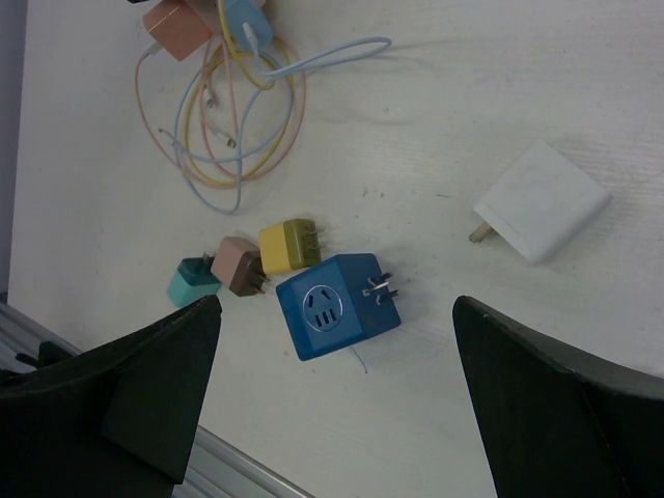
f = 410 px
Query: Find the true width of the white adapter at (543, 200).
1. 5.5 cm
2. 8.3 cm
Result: 1.
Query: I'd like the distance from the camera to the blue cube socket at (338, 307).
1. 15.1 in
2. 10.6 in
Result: 2.
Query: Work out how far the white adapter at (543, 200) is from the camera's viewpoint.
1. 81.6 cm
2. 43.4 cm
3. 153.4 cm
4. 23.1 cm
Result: 4.
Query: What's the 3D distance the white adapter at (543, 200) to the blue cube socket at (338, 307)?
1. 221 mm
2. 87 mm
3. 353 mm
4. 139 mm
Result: 4.
